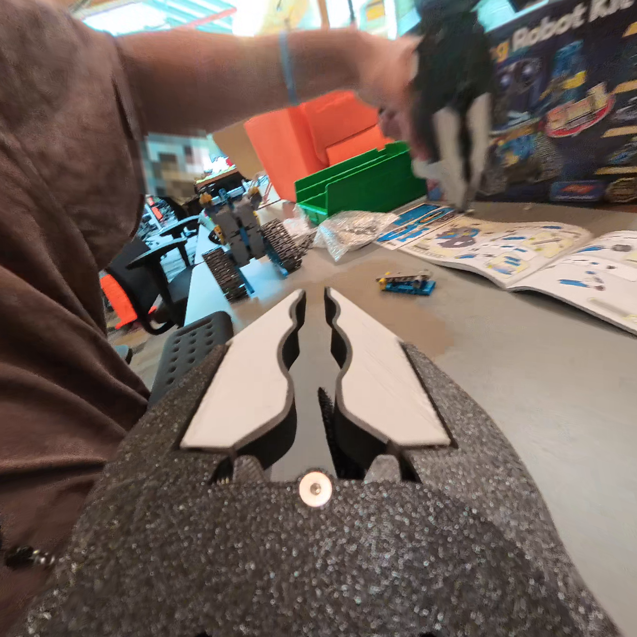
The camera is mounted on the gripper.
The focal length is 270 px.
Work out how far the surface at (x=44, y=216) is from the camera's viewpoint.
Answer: 0.239 meters
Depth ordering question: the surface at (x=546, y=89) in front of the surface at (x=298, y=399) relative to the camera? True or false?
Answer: false
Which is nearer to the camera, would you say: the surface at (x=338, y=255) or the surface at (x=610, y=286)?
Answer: the surface at (x=610, y=286)
